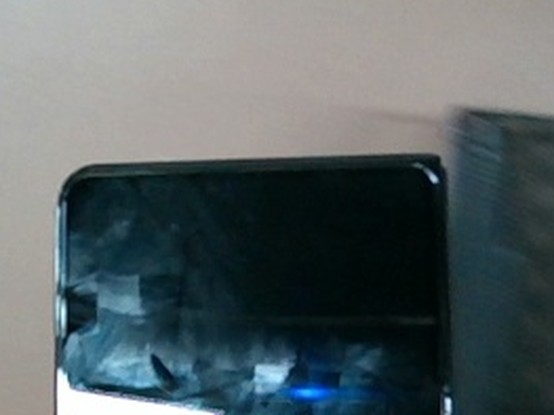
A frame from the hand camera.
[request] What depth does the camera see the spot at (66, 110) at, in centimeters? No need to be exact. Digits only.
[reply] 41
[request] Which of the spot at (190, 154) and the spot at (348, 405) is the camera farther from?
[reply] spot at (190, 154)
[request] In terms of distance from the camera, does the spot at (74, 74) exceed the spot at (201, 300)? (Y/N)
[reply] Y
[request] I need the actual distance from the spot at (331, 262) to the spot at (95, 411), not the on-screen one. Measure in centimeters. No need to be exact. Digits only.
[reply] 5
